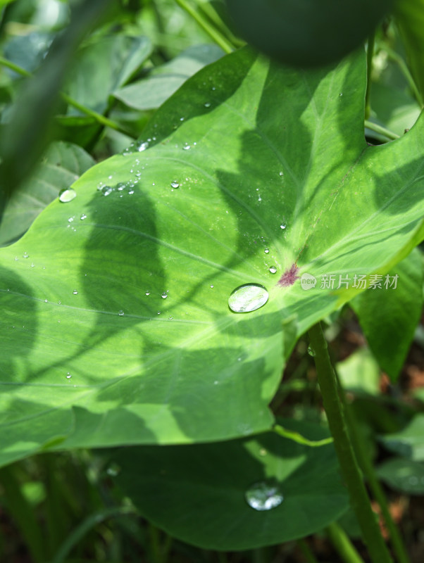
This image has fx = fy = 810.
* **the heart-shaped leaf seen at (237, 490) ↔ the blurred green leaf seen at (392, 313) distance:** 133 millimetres
* **the blurred green leaf seen at (392, 313) range from camera:** 435 millimetres
* **object length the small water bead seen at (248, 298):** 18 millimetres
